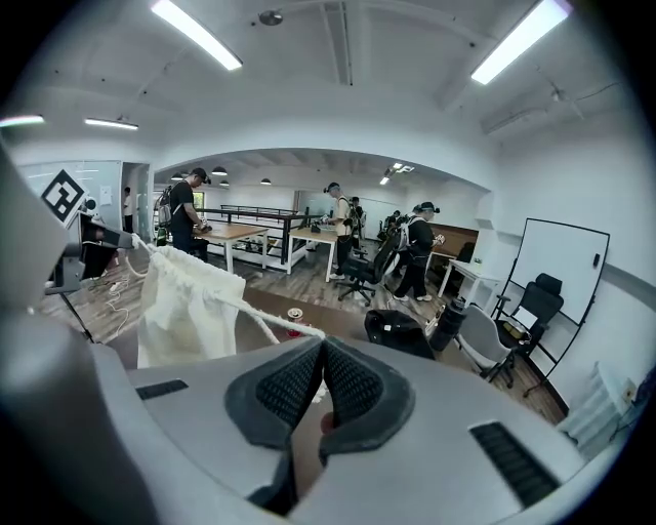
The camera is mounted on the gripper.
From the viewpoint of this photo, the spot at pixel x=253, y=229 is 2295 millimeters away.
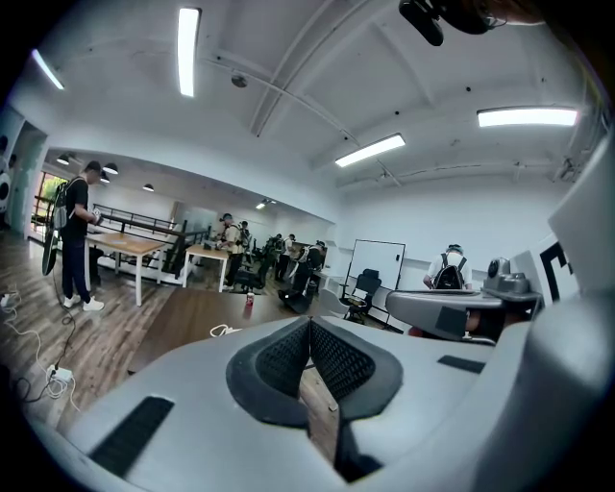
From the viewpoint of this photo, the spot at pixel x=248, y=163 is 2622 millimeters away.
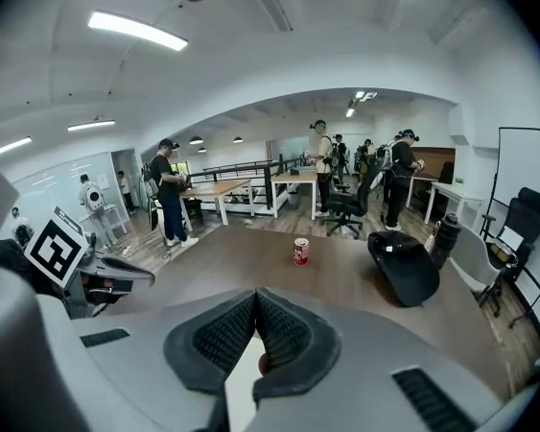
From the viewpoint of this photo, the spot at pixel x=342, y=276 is 433 millimeters away.
